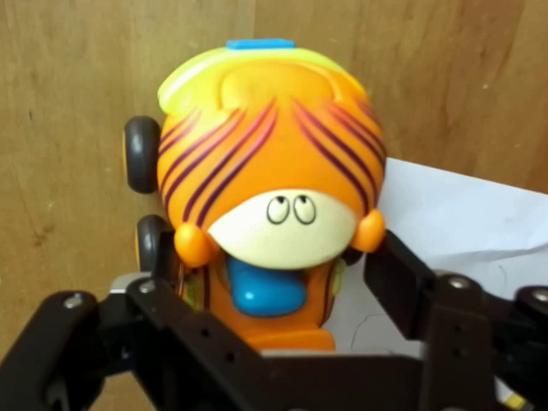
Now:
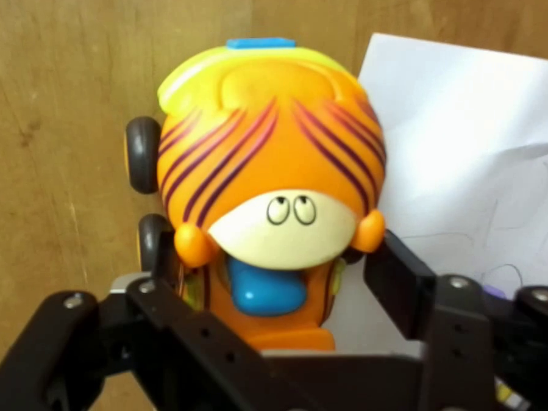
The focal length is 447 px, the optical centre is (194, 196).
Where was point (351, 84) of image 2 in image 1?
moved
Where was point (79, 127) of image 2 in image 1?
[88, 231]
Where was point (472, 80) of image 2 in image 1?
[437, 202]
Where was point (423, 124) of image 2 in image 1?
hidden
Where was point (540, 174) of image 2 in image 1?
[495, 278]
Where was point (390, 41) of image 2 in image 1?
hidden
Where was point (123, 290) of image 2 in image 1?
on the gripper
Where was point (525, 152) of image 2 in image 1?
[482, 261]
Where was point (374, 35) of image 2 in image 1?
hidden
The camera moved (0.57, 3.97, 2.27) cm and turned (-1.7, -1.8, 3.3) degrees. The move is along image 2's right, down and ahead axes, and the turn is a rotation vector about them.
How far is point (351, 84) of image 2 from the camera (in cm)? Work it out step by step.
Same point in image 1: it moved, so can't triangulate
Estimated depth ~ 13.9 cm
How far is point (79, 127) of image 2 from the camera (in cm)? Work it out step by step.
Same point in image 1: (88, 231)
Lens distortion: small
Corrected for the turn = (88, 231) rotated by (1.7, 1.8, -3.3) degrees = (105, 223)
Parallax in y = 223 - 127 = 96 px
Pixels from centre = 223 - 196 = 27 px
Depth = (focal length * move down - pixels from centre * move ahead) / parallax = (447 * 3.97 - 27 * 2.27) / 96 = (1774.59 - 61.29) / 96 = 1713.3 / 96 = 17.8 cm
